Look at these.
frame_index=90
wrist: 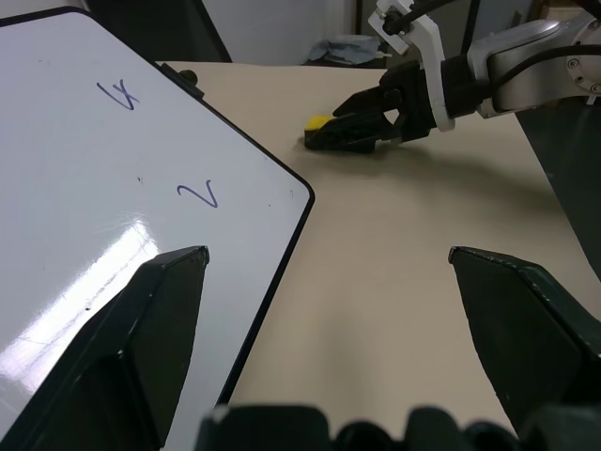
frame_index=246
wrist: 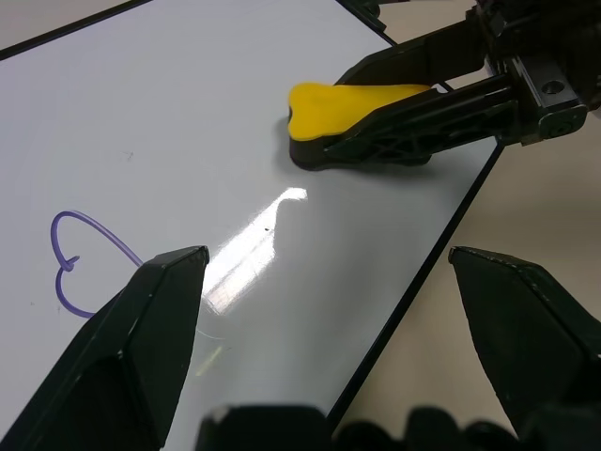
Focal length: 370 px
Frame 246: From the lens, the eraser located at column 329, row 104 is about 17 centimetres away.
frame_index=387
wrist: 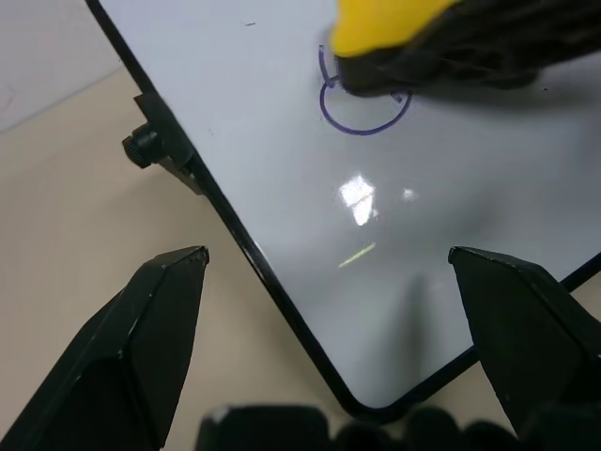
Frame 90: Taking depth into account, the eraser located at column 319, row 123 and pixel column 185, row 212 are 22 centimetres apart.
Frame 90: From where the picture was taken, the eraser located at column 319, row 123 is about 38 centimetres away.
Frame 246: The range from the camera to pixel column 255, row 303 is 16 centimetres.
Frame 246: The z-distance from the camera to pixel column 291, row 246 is 17 centimetres.
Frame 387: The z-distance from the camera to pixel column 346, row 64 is 12 centimetres.
